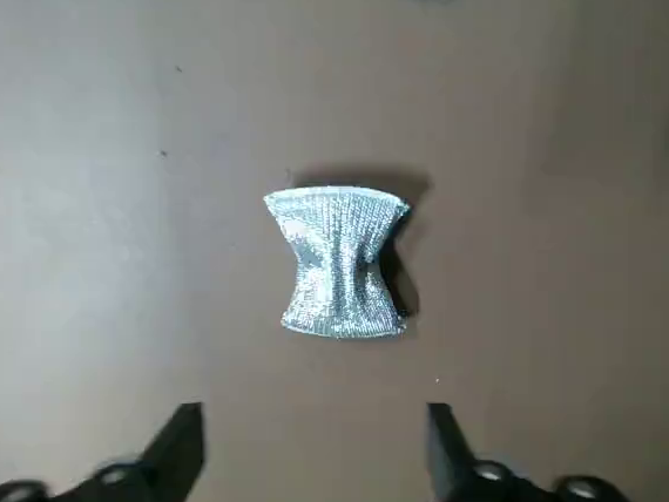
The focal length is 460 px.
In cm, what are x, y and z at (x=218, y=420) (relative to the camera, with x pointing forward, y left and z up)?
(40.8, 10.4, -15.3)

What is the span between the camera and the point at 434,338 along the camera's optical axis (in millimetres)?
361

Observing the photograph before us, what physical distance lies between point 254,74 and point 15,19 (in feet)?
0.504

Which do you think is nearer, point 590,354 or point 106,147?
point 106,147

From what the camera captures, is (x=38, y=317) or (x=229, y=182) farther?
(x=38, y=317)

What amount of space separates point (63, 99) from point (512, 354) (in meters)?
0.379

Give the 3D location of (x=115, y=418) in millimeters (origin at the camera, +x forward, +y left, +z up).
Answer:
(416, 200, -153)

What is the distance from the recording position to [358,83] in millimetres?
292

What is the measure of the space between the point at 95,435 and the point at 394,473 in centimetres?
28.3

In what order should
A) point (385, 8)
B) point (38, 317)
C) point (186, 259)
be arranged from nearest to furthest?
1. point (385, 8)
2. point (186, 259)
3. point (38, 317)

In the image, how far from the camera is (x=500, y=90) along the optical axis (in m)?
0.287

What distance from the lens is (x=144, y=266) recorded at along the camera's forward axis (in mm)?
353

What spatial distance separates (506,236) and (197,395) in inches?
11.41

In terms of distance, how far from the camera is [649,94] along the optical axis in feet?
0.924

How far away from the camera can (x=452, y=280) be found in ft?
1.117

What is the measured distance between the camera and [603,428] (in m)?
0.384

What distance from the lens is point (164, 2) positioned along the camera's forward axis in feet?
0.924

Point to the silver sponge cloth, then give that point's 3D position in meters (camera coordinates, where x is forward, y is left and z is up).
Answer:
(338, 262), at (0.316, -0.003, -0.008)
